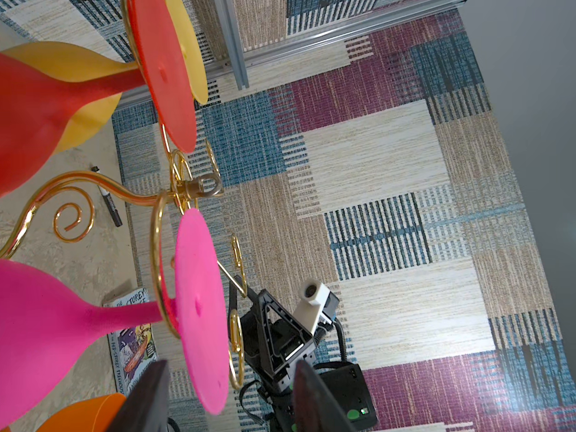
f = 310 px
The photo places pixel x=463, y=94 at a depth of 82.7 centimetres.
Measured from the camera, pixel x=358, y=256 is 80.9 centimetres away.
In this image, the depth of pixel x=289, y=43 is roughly 79.8 centimetres.
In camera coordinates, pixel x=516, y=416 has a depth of 82.1 centimetres.
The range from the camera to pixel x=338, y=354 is 80.3 centimetres.
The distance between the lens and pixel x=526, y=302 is 81.5 centimetres.
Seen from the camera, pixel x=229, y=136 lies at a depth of 81.4 centimetres.
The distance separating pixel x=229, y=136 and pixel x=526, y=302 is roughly 77.5 centimetres.
